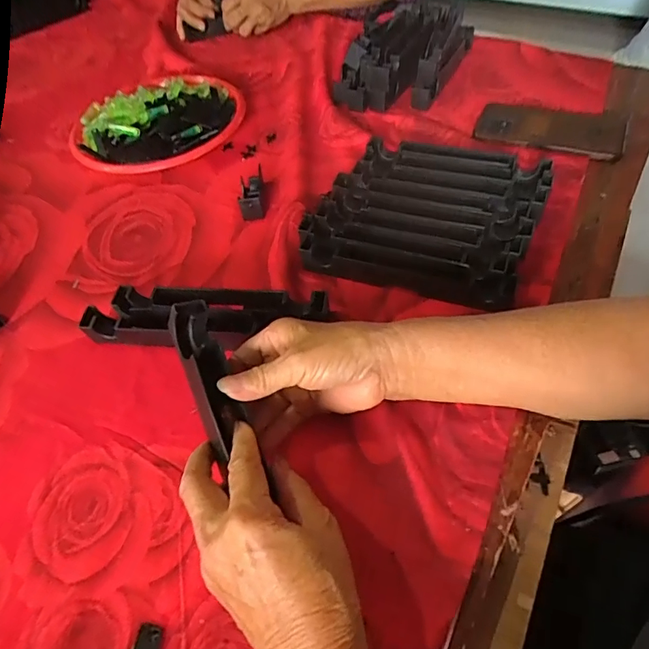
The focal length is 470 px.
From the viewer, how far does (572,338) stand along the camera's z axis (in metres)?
0.321

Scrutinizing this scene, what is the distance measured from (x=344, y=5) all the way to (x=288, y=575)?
88.9cm

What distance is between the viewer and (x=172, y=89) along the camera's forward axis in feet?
2.114

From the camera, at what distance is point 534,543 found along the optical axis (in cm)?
31.9

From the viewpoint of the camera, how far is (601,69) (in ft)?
2.073

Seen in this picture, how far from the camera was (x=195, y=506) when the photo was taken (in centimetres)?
27.3

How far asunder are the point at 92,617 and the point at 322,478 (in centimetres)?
17.1

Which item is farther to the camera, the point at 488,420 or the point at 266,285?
the point at 266,285

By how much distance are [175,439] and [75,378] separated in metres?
0.121

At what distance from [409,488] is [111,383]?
0.870 ft

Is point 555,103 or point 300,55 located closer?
point 555,103

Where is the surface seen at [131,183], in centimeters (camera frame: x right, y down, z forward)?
(-23.2, -17.0, 56.6)

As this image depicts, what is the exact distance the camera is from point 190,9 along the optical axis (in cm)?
77.4

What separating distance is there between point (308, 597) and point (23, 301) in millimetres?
413

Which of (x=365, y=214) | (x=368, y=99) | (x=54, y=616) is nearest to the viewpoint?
(x=54, y=616)

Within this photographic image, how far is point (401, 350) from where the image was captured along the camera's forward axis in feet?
1.062

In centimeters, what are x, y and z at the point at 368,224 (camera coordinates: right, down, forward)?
(4.3, -9.7, 45.4)

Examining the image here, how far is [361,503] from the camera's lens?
1.075 ft

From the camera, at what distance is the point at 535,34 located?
1.738m

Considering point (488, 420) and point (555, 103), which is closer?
point (488, 420)

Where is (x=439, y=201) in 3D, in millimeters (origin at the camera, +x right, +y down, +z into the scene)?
(114, -122, 465)

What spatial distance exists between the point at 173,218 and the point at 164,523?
1.101 ft

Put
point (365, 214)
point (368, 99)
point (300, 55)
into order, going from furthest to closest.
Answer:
point (300, 55), point (368, 99), point (365, 214)
